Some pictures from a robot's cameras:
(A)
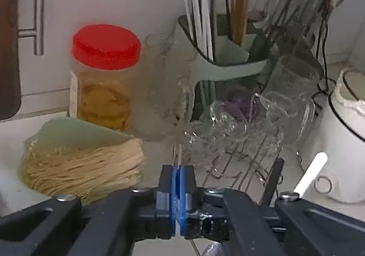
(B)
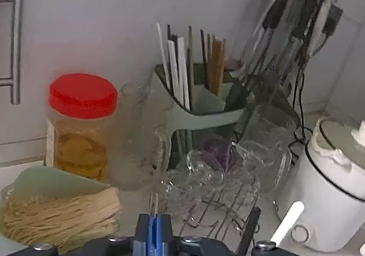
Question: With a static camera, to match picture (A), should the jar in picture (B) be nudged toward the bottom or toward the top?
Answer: Toward the top.

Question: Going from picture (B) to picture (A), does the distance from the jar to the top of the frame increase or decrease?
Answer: Decrease.

